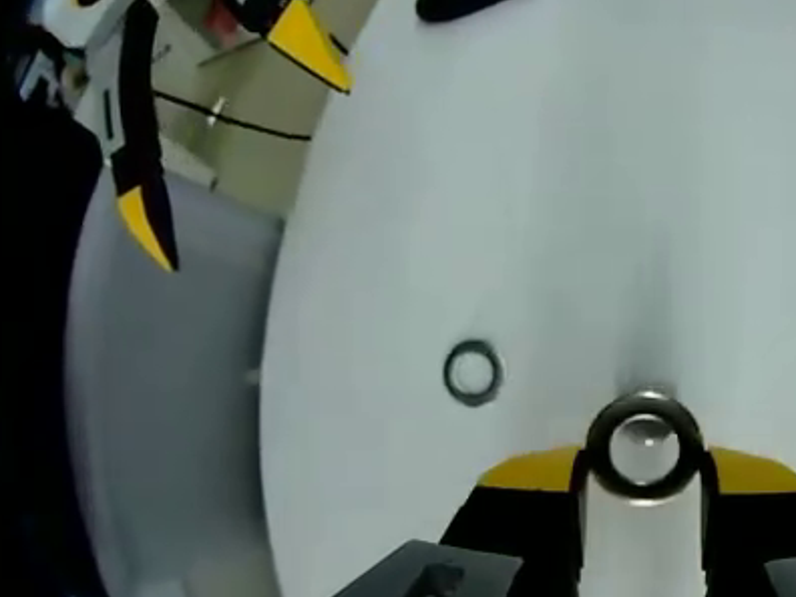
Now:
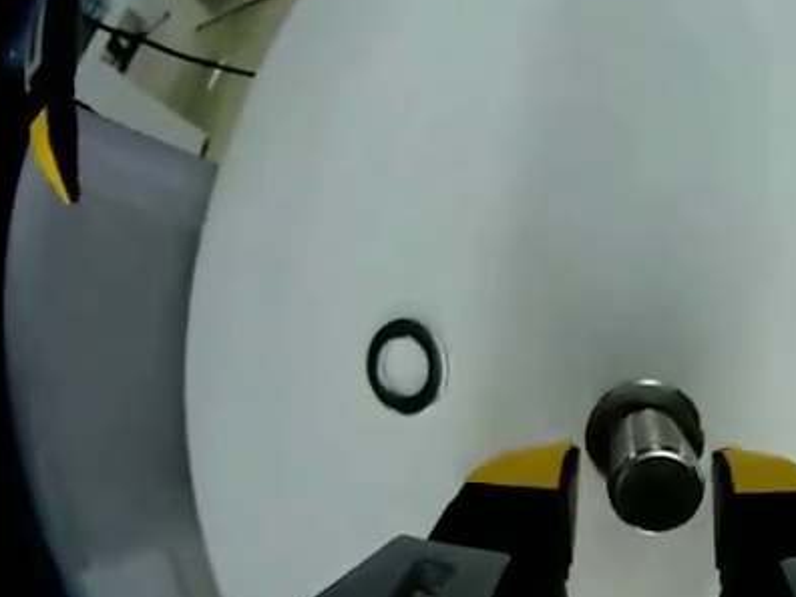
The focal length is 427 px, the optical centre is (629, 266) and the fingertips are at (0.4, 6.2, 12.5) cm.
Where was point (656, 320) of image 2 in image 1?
[661, 338]
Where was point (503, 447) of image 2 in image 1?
[524, 449]
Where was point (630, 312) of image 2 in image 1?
[638, 335]
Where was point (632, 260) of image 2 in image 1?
[637, 297]
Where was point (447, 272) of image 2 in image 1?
[493, 302]
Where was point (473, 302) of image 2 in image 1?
[515, 324]
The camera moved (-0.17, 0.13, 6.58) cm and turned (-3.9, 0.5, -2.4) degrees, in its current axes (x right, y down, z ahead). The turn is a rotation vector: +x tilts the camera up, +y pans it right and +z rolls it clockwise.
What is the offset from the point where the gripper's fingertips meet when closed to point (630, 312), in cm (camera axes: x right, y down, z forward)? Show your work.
In image 1: (638, 335)
Lens distortion: too large to triangulate
Depth ≈ 14.4 cm
Right of the camera = (x - centre x) · depth / focal length = (630 - 629) · 14.4 / 427 = 0.0 cm
Down from the camera = (y - centre y) · depth / focal length = (312 - 266) · 14.4 / 427 = 1.6 cm
Offset = (right, down, depth) - fingertips = (0.0, 1.6, 14.4) - (0.4, 6.2, 12.5) = (-0.4, -4.6, 1.9) cm
Between the fingers? no
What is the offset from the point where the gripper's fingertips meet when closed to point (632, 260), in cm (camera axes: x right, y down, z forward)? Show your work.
In image 1: (637, 297)
Lens distortion: small
Corrected for the turn = (637, 297) rotated by (3.9, -0.5, 2.4) degrees = (633, 268)
Disparity in y = 268 - 260 = 8 px, too small to triangulate
Depth ≈ 14.7 cm
Right of the camera = (x - centre x) · depth / focal length = (632 - 629) · 14.7 / 427 = 0.1 cm
Down from the camera = (y - centre y) · depth / focal length = (260 - 266) · 14.7 / 427 = -0.2 cm
Offset = (right, down, depth) - fingertips = (0.1, -0.2, 14.7) - (0.4, 6.2, 12.5) = (-0.3, -6.4, 2.2) cm
Between the fingers? no
